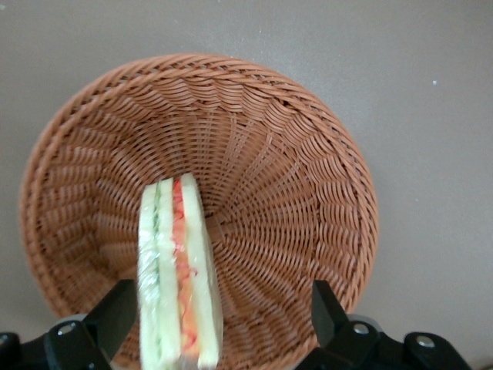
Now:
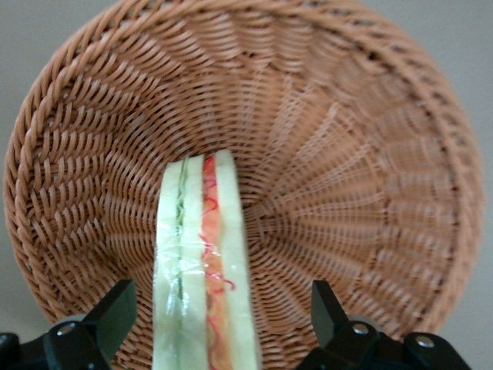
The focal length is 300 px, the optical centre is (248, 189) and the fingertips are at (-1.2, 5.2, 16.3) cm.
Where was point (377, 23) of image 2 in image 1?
[285, 82]
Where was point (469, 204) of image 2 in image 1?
[367, 203]
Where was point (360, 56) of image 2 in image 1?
[277, 103]
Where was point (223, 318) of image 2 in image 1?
[192, 302]
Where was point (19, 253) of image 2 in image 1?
[30, 263]
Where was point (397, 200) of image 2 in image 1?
[324, 203]
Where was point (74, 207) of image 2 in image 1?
[73, 224]
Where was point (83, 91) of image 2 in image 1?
[78, 136]
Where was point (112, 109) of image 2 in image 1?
[101, 146]
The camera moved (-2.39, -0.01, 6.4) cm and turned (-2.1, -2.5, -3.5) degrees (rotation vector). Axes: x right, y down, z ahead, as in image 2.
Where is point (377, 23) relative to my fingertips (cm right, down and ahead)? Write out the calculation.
Same point in image 1: (285, 82)
Lens distortion: small
Corrected for the turn = (285, 82) rotated by (2.1, 2.5, 3.5) degrees = (306, 72)
Parallax in x = 306 - 377 = -71 px
Pixels from centre = 306 - 248 = 58 px
Depth = (focal length * move right - pixels from centre * move ahead) / parallax = (300 * (-2.39) - 58 * 6.4) / (-71) = (-717 - 371.2) / (-71) = -1088.2 / (-71) = 15.3 cm
Right of the camera = (x - centre x) * depth / focal length = (377 - 248) * 15.3 / 300 = 6.6 cm
Down from the camera = (y - centre y) * depth / focal length = (23 - 189) * 15.3 / 300 = -8.5 cm
Offset = (right, down, depth) - fingertips = (6.6, -8.5, 15.3) - (-1.2, 5.2, 16.3) = (7.8, -13.7, -1.0) cm
Between the fingers? no
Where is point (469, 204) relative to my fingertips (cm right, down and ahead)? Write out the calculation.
Same point in image 1: (367, 203)
Lens distortion: small
Corrected for the turn = (367, 203) rotated by (2.1, 2.5, 3.5) degrees = (381, 200)
Parallax in x = 381 - 469 = -88 px
Pixels from centre = 381 - 248 = 133 px
Depth = (focal length * move right - pixels from centre * move ahead) / parallax = (300 * (-2.39) - 133 * 6.4) / (-88) = (-717 - 851.2) / (-88) = -1568.2 / (-88) = 17.8 cm
Right of the camera = (x - centre x) * depth / focal length = (469 - 248) * 17.8 / 300 = 13.1 cm
Down from the camera = (y - centre y) * depth / focal length = (204 - 189) * 17.8 / 300 = 0.9 cm
Offset = (right, down, depth) - fingertips = (13.1, 0.9, 17.8) - (-1.2, 5.2, 16.3) = (14.3, -4.3, 1.5) cm
Between the fingers? no
